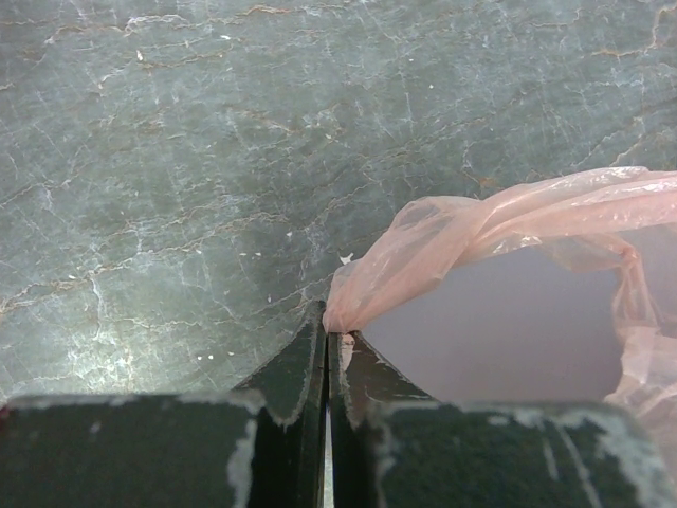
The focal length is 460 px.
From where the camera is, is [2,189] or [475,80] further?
[475,80]

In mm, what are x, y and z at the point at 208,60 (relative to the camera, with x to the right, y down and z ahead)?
(-90, -134, 315)

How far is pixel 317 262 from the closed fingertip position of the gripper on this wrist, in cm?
18.6

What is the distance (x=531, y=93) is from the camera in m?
0.392

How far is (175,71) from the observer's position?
0.309 meters

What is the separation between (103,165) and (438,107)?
0.251 m

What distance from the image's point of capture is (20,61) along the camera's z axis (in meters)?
0.282

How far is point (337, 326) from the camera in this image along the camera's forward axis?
0.390ft

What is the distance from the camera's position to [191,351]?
1.009 ft

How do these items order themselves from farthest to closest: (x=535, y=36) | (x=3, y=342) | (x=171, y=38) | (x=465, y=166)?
(x=535, y=36) > (x=465, y=166) > (x=171, y=38) > (x=3, y=342)

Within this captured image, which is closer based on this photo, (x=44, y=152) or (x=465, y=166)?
(x=44, y=152)

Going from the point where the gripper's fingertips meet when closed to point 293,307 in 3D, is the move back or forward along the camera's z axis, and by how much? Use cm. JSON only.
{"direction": "forward", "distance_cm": 17.9}

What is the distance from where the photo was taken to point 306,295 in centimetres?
33.1

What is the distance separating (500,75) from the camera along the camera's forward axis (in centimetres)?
38.4

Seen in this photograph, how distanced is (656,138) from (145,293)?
1.541 ft

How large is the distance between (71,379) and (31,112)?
0.170 meters

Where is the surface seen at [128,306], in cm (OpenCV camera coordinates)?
(-13.8, 3.4, 29.6)

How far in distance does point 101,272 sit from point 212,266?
7.0cm

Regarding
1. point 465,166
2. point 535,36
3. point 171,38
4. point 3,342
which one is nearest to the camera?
point 3,342

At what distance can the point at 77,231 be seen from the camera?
0.948 ft

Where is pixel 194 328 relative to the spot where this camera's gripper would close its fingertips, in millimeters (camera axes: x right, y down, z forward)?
(-95, 32, 159)

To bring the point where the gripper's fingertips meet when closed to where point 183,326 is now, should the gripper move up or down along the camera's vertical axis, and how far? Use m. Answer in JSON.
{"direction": "down", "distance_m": 0.030}

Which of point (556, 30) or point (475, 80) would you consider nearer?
point (475, 80)

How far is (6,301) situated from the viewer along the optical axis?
27.7cm

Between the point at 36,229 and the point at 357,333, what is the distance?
25.9cm

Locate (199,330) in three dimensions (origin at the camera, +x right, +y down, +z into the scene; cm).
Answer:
(-9.5, 5.2, 30.9)

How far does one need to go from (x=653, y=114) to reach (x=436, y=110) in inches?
9.10
